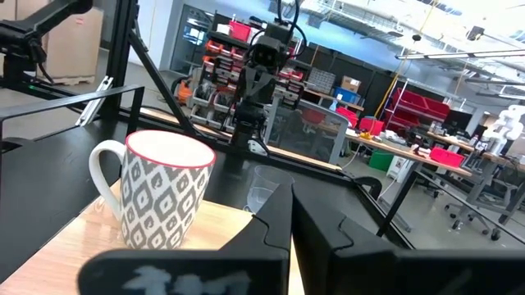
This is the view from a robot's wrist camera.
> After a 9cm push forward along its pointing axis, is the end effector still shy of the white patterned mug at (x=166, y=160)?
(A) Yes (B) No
(A) Yes
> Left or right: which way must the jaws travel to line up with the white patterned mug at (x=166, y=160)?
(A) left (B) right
(A) left
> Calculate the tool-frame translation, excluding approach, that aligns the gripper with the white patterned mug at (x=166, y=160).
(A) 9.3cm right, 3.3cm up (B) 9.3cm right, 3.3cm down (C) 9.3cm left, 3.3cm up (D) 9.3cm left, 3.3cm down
(D) 9.3cm left, 3.3cm down
